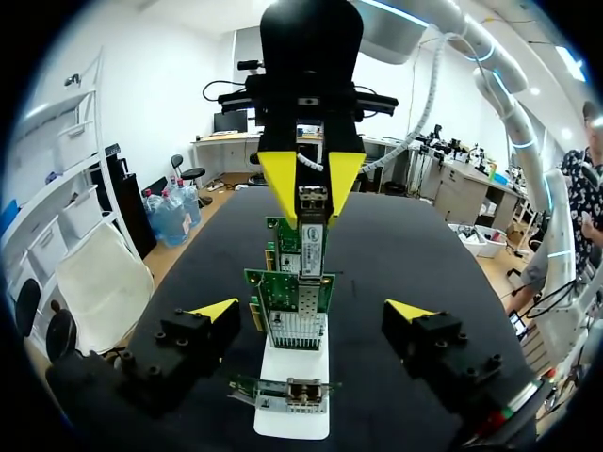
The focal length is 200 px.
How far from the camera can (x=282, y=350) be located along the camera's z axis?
207 mm

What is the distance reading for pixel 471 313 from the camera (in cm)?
24.8

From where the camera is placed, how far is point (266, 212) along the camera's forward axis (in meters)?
0.51

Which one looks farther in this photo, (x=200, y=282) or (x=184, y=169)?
(x=184, y=169)

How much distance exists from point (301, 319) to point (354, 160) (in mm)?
138

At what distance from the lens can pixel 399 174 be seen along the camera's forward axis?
101.69 inches

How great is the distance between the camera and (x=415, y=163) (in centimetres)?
226.8

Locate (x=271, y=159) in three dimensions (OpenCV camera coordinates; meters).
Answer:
(-0.028, -0.050, 0.134)

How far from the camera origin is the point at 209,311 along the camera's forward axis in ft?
0.28

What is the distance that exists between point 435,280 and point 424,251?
0.293 feet

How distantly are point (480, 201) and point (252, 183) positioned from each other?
2303mm

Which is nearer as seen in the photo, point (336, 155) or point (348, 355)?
point (336, 155)

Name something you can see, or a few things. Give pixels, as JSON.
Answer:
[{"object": "module", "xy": [311, 212]}]

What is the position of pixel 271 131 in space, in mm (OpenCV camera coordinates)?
(-30, -77, 139)

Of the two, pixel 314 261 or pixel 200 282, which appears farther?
pixel 200 282

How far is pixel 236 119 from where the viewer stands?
100.24 inches

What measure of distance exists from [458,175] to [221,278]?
79.15 inches

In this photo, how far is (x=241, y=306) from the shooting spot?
0.27 meters
